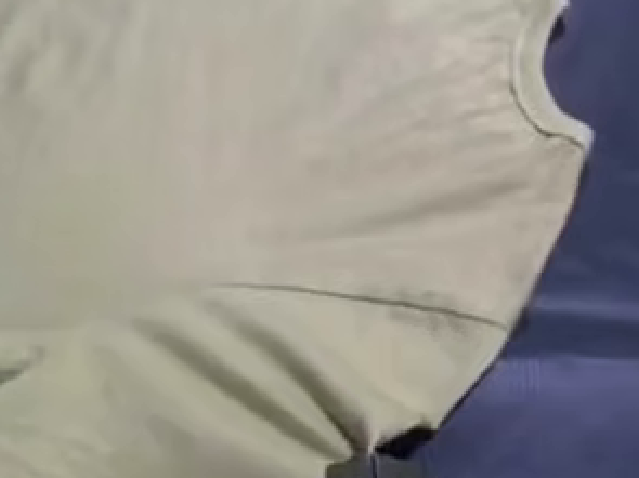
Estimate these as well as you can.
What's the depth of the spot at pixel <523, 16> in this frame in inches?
17.6 in
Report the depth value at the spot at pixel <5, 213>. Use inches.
13.7 in
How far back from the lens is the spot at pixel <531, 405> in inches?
10.5 in
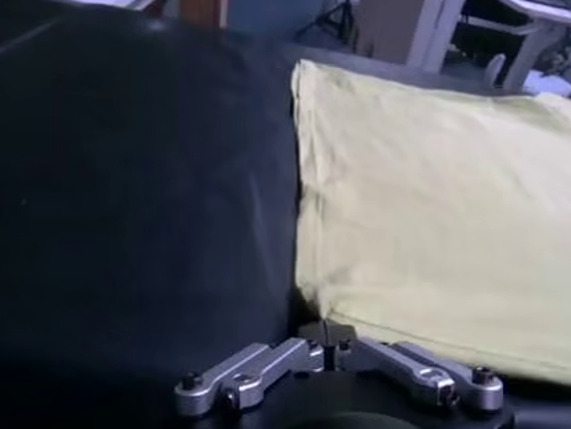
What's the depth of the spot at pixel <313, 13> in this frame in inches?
154.5 in
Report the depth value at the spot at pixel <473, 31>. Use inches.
148.8 in
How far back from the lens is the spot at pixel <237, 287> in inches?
11.4 in
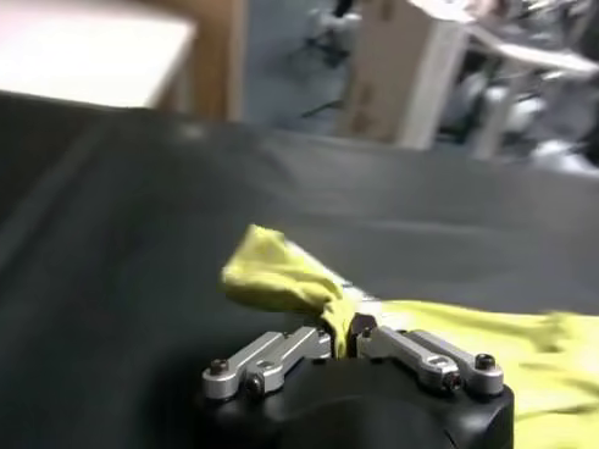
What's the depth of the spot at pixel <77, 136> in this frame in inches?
19.9 in
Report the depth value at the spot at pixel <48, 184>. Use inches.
16.9 in
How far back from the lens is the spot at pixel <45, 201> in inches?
16.2 in
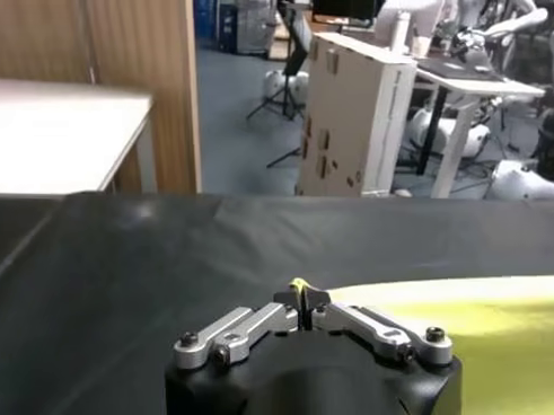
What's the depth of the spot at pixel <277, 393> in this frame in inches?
5.4 in
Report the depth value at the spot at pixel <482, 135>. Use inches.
108.0 in
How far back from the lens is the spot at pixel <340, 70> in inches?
52.7 in
